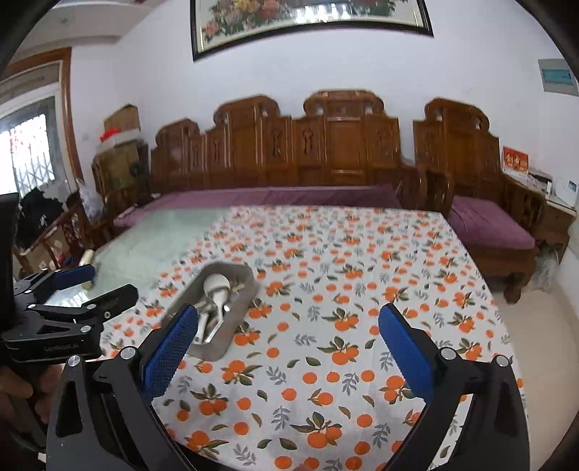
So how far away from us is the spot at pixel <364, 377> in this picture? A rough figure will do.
277 millimetres.
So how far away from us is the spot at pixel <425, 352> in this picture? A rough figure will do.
66 millimetres.
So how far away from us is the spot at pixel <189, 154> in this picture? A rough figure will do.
1632 millimetres.
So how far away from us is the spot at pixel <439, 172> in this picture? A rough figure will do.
764 millimetres.
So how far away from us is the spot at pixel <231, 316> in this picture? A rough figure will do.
365 millimetres.
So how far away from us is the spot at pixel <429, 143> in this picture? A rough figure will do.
1108 millimetres.
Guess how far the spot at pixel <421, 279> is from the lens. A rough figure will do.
436 millimetres.
